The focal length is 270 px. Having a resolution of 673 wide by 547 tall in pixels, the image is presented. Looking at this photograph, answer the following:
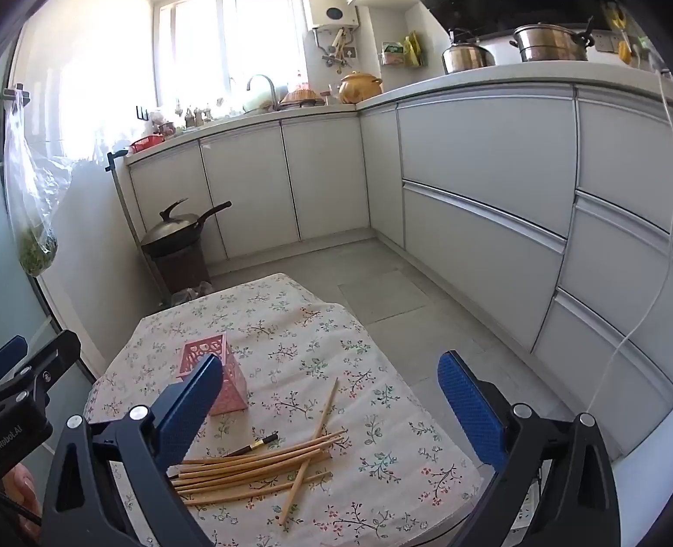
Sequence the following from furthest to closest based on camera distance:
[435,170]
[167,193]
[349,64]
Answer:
[349,64]
[167,193]
[435,170]

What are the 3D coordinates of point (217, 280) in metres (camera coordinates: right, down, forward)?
(-0.637, 0.035, 1.334)

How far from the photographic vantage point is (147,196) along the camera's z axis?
1.045 m

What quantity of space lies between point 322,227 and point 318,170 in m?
0.312

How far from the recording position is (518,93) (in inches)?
14.98

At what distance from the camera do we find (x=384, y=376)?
38.3 cm

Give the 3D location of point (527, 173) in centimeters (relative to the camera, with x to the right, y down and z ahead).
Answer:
(42.6, -22.5, 45.3)

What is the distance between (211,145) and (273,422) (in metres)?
1.210

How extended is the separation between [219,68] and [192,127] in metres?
0.493

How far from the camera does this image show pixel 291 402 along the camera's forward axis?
1.185ft

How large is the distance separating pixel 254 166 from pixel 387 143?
2.054ft

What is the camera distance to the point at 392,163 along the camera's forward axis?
3.468 feet

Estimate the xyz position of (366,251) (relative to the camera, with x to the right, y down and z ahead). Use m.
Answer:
(0.160, -0.120, 1.431)

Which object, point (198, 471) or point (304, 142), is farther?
point (304, 142)

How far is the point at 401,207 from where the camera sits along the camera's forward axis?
1.100 m

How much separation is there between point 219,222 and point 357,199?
730mm

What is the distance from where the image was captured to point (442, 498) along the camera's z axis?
20.1 cm

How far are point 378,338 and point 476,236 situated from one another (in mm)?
439

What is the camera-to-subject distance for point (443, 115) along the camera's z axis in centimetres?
65.5

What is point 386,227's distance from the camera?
51.53 inches

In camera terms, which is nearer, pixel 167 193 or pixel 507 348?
pixel 507 348

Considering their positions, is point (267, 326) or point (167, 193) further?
point (167, 193)

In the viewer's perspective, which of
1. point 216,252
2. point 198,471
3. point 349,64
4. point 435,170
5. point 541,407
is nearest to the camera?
point 198,471
